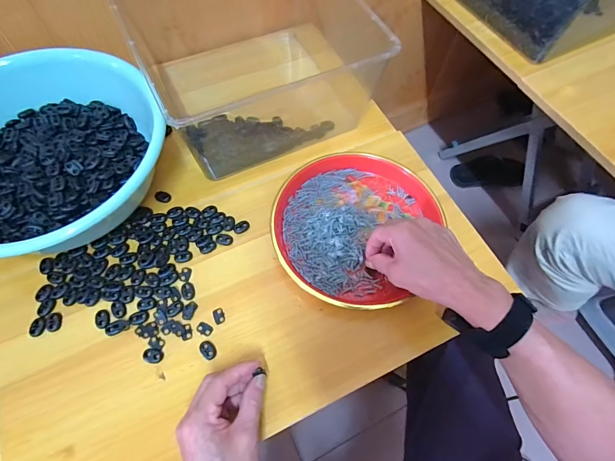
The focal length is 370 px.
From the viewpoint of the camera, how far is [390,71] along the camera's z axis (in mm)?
927

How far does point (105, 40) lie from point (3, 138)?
193 mm

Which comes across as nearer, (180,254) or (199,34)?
(180,254)

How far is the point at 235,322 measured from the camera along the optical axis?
1.419ft

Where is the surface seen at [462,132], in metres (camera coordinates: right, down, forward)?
(0.431, -0.272, 1.036)

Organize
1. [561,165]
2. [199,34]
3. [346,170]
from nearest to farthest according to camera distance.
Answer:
[346,170]
[199,34]
[561,165]

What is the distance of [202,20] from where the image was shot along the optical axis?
1.891 feet

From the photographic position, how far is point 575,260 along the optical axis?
0.580 metres

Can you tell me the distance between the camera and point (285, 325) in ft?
1.419

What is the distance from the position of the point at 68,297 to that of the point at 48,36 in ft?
1.149

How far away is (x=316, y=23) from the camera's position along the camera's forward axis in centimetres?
66.2

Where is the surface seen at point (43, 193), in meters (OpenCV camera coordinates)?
(-0.319, -0.044, 0.449)

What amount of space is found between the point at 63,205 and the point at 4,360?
0.180 meters

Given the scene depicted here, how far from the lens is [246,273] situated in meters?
0.460

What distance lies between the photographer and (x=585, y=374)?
32.1 centimetres

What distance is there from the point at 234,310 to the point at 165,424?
134 mm

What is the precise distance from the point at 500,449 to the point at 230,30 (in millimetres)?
724

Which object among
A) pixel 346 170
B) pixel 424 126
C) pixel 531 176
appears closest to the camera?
pixel 346 170

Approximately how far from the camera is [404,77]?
94.4 cm

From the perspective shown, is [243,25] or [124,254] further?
[243,25]

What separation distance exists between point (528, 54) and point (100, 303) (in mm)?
746

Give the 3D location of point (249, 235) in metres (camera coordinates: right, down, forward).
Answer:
(-0.076, 0.007, 0.483)
